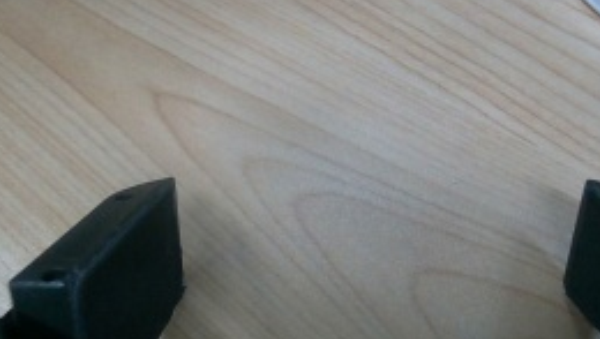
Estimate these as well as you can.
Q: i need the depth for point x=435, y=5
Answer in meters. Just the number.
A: 0.138
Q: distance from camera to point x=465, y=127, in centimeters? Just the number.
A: 11.7
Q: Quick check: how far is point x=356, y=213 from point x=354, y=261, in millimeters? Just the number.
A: 11
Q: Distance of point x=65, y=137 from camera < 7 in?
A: Yes
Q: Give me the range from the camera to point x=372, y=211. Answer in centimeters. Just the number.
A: 10.8
